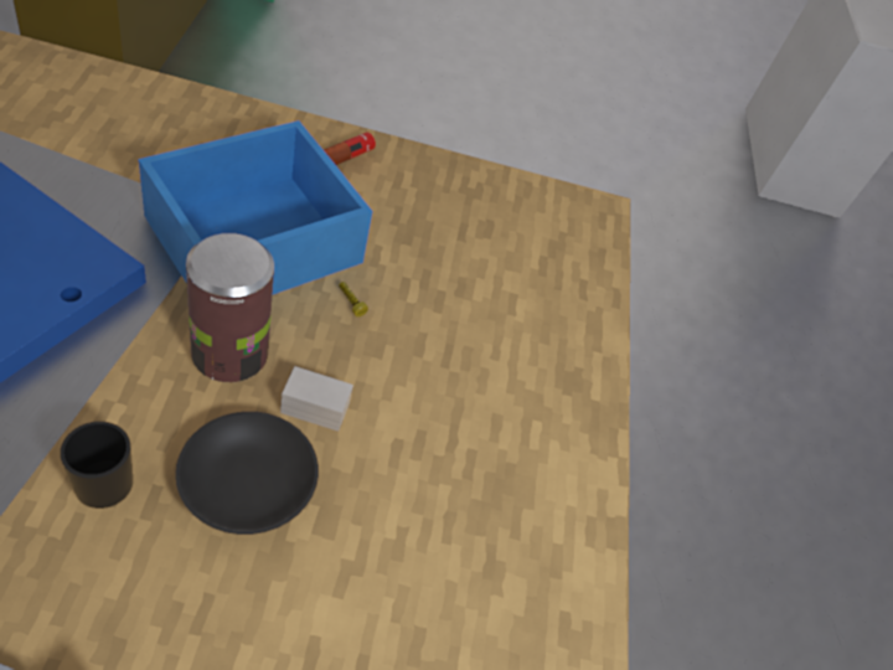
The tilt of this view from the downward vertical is 40°.
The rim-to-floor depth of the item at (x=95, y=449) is 4.9 centimetres.
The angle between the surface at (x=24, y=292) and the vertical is 90°.
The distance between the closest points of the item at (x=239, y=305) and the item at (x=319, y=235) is 1.3 centimetres.
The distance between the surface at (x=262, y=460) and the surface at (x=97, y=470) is 12.4 centimetres.
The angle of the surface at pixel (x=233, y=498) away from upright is 90°.
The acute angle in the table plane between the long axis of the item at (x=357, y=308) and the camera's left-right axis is 55°.
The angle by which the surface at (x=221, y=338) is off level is 90°.
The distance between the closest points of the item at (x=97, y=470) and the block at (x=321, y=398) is 12.5 centimetres.
